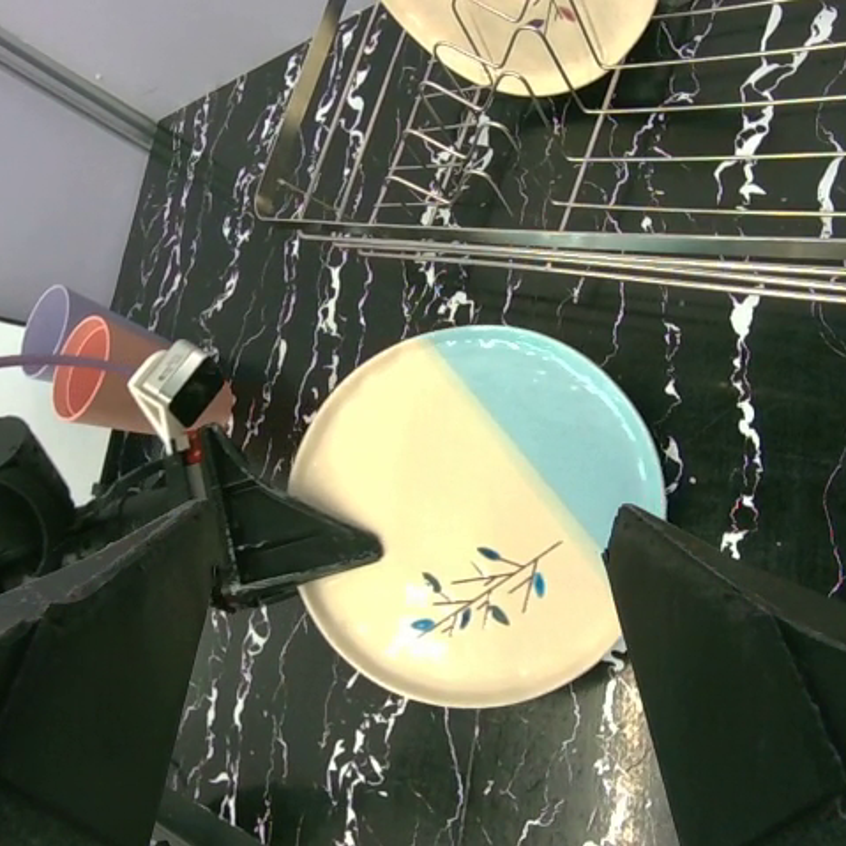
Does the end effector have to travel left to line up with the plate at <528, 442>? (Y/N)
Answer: N
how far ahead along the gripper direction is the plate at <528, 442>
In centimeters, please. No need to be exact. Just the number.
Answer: 16
